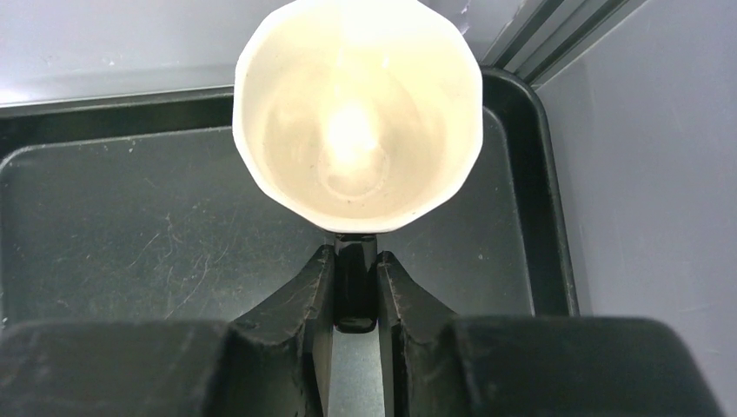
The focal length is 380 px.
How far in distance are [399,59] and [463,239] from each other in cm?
13.9

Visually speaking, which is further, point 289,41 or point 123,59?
point 123,59

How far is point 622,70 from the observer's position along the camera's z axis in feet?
0.582

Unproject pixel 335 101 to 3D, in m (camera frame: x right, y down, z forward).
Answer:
(-0.010, -0.040, 0.135)

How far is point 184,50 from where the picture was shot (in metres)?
0.222

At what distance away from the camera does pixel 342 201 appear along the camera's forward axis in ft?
0.427

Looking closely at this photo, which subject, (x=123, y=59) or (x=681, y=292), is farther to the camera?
(x=123, y=59)

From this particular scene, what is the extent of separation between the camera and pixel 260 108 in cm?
11.6

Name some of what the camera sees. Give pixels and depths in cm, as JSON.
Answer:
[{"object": "white cup", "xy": [356, 113], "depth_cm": 13.8}]

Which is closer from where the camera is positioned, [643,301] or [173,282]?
[643,301]

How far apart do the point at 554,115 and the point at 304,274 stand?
0.192 m

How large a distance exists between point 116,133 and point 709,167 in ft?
0.960

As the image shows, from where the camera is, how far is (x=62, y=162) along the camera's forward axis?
8.79 inches

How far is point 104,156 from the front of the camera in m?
0.225

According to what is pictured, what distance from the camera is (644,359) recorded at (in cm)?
3.2

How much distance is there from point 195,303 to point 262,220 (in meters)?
0.062

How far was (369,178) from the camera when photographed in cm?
14.0

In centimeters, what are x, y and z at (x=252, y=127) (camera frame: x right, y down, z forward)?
(-3.4, -2.6, 11.3)
